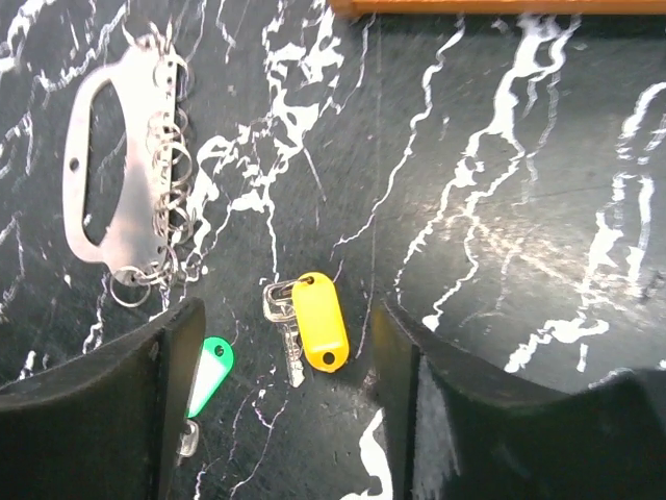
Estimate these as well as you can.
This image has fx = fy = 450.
Determine the distance from the yellow-orange key at (x=313, y=294) to the green key at (x=219, y=356). Measure in centimetres. Answer in JSON.
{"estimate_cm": 6.5}
Check whether the yellow-orange key at (x=313, y=294) measures more than 0.9cm from side to side. Answer in JSON.
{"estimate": true}
Give me a length estimate for the yellow-orange key at (x=313, y=294). Measure in centimetres. Answer in JSON.
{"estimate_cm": 4.9}
What depth does the camera see the yellow-orange key at (x=313, y=294) at, in centimetres? Answer in JSON.
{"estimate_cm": 21.9}
